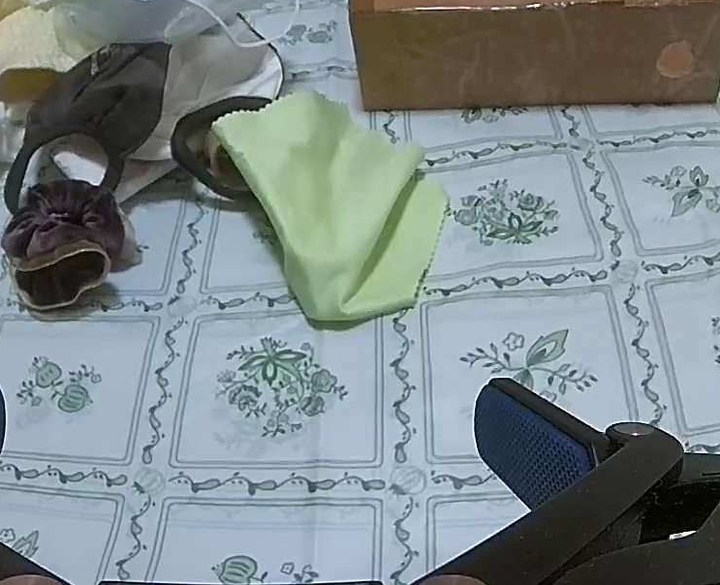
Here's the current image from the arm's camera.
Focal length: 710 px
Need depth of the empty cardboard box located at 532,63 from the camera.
Maybe 36.6 centimeters.
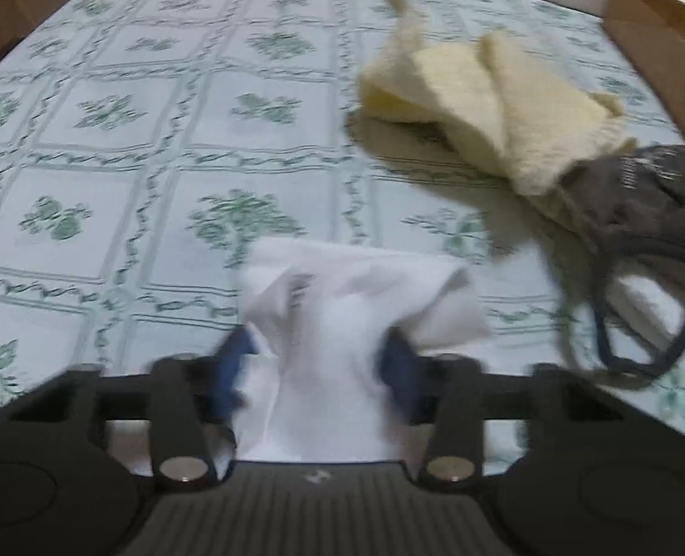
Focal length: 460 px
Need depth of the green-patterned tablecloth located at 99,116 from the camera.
Maybe 23.6 centimeters.
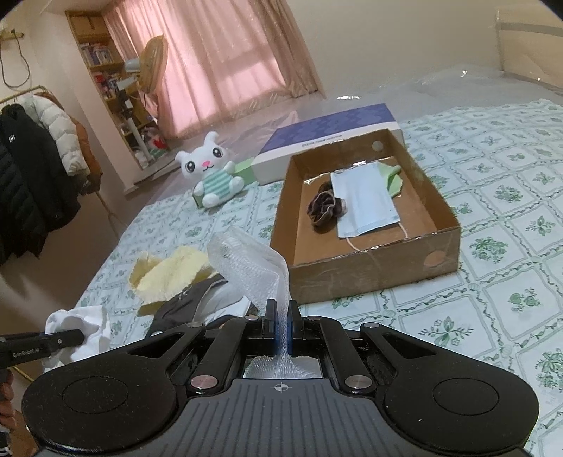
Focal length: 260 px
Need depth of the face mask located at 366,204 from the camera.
Maybe 38.9 centimeters.
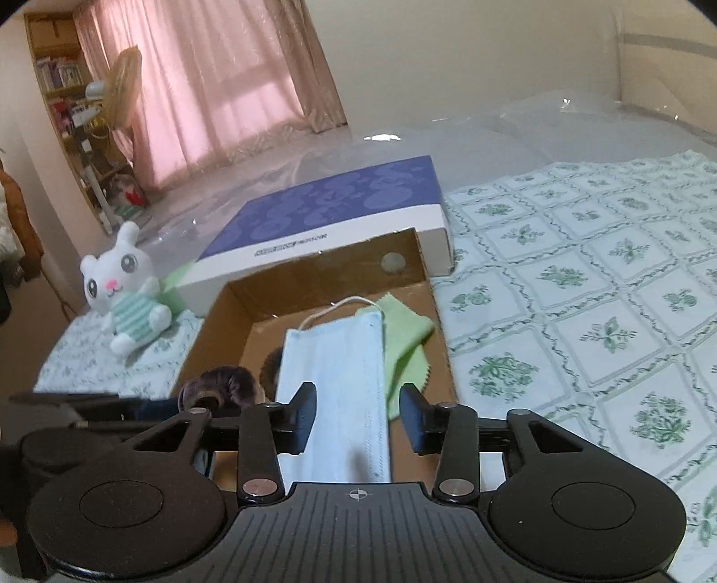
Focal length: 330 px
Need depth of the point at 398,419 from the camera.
Maybe 23.3 centimeters.
